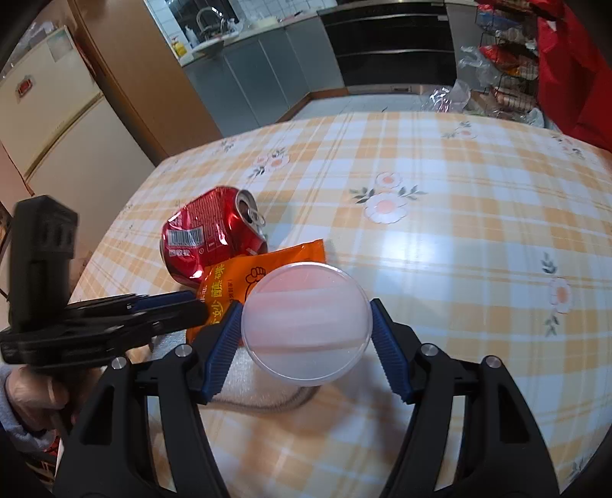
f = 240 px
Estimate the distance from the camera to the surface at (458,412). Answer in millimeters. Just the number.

90

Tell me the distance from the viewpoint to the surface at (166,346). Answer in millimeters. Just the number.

177

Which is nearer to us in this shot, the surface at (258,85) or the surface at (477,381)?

surface at (477,381)

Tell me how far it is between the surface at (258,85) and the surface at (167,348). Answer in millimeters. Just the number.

1587

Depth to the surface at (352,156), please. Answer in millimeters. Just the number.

262

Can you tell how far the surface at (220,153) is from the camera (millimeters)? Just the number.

422

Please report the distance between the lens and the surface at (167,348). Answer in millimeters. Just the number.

175

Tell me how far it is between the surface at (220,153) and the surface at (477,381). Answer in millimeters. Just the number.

491

